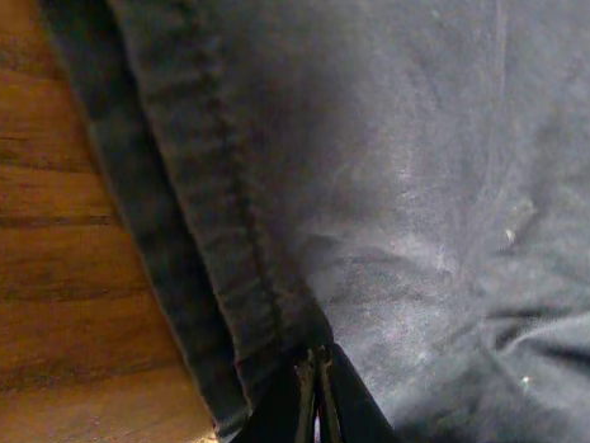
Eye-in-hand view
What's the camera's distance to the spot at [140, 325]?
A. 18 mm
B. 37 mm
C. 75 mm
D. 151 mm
C
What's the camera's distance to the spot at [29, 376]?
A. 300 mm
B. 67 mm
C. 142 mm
B
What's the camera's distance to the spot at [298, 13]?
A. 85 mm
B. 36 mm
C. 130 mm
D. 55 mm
A
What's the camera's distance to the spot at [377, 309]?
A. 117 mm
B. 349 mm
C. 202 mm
A
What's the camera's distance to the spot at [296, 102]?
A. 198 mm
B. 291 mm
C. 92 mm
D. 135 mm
C
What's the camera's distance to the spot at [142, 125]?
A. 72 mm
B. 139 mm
A
